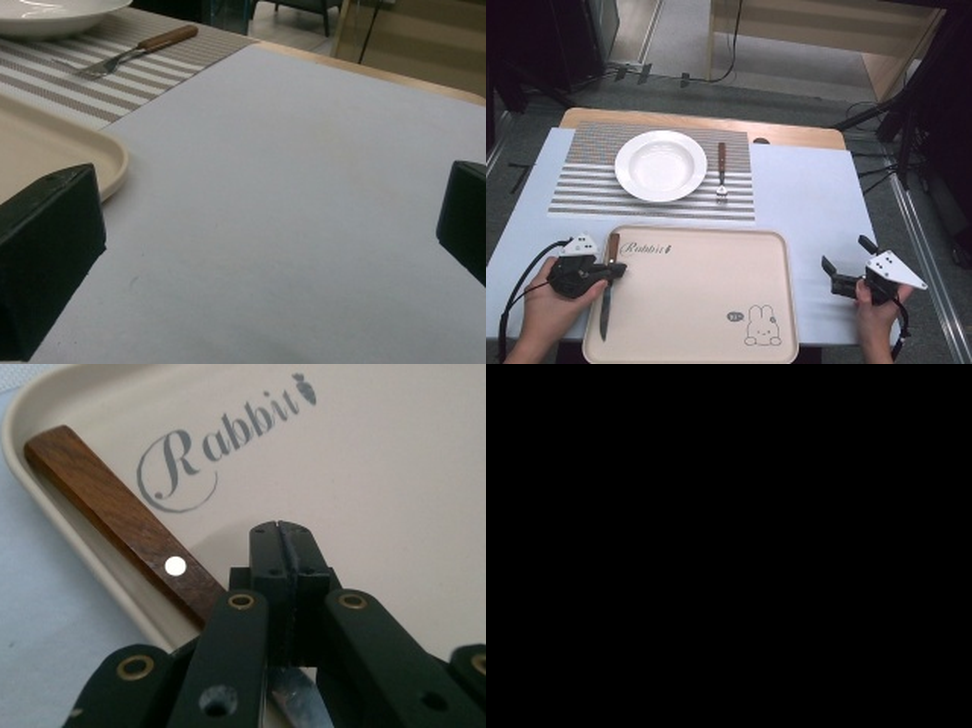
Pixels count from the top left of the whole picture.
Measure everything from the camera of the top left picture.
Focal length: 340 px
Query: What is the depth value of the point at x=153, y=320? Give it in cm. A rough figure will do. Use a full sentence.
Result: As far as I can tell, the point at x=153, y=320 is 14 centimetres from the camera.
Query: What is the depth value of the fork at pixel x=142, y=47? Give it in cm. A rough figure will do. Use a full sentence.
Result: As far as I can tell, the fork at pixel x=142, y=47 is 36 centimetres from the camera.
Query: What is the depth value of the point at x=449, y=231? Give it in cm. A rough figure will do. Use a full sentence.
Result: As far as I can tell, the point at x=449, y=231 is 9 centimetres from the camera.
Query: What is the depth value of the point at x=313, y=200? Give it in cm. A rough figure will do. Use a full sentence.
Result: As far as I can tell, the point at x=313, y=200 is 20 centimetres from the camera.
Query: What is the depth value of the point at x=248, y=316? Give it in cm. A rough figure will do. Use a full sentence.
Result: As far as I can tell, the point at x=248, y=316 is 14 centimetres from the camera.
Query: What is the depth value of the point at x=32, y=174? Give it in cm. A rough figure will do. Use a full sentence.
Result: As far as I can tell, the point at x=32, y=174 is 19 centimetres from the camera.
